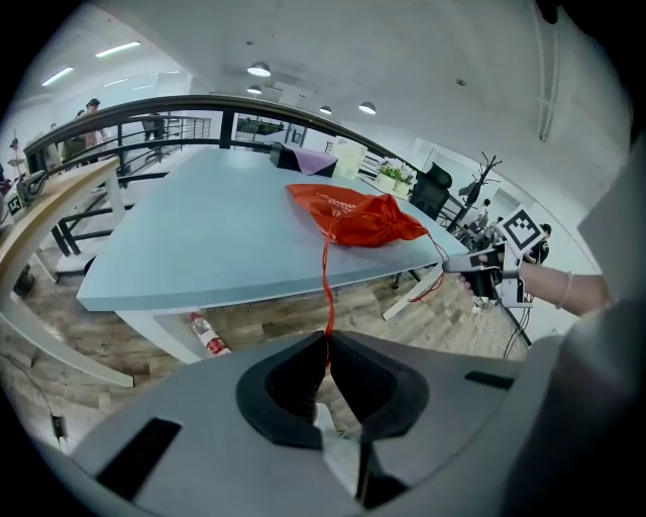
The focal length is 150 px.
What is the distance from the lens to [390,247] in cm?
29.3

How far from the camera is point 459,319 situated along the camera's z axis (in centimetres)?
138.1

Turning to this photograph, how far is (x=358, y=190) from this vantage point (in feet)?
1.981

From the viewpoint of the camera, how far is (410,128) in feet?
10.925

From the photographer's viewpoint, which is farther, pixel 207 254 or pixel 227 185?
pixel 227 185

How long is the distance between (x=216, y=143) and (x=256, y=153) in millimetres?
271

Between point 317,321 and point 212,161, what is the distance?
0.955 m

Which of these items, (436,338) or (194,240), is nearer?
(194,240)

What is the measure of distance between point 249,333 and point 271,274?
0.777 meters

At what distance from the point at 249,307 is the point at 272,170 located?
2.479ft

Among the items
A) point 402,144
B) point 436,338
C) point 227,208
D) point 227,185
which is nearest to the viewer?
point 227,208

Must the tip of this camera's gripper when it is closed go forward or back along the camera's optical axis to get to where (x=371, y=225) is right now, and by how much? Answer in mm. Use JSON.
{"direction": "forward", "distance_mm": 101}

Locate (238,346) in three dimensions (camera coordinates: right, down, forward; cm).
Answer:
(-44.1, 46.7, 65.4)

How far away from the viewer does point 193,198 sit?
8.22 inches

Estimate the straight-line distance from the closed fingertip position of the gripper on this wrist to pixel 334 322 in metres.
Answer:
0.925

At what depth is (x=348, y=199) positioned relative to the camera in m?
0.336

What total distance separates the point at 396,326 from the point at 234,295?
125.5 centimetres

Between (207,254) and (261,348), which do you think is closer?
(261,348)

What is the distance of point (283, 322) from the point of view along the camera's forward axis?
2.756ft

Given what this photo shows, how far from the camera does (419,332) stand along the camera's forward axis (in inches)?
42.82

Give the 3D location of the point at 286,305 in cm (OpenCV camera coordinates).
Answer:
(-24.5, 31.5, 92.9)

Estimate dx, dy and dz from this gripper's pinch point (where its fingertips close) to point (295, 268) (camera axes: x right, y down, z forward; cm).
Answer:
(-4.2, -3.9, 6.5)

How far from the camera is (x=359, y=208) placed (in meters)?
0.217

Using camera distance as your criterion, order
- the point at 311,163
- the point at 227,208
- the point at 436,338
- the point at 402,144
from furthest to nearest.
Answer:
the point at 402,144
the point at 436,338
the point at 311,163
the point at 227,208

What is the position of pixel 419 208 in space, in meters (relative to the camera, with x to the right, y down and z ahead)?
(0.953, -0.479, 1.356)

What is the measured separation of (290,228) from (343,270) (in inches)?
4.10

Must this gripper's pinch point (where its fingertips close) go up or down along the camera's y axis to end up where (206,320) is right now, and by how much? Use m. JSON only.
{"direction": "down", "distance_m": 0.297}
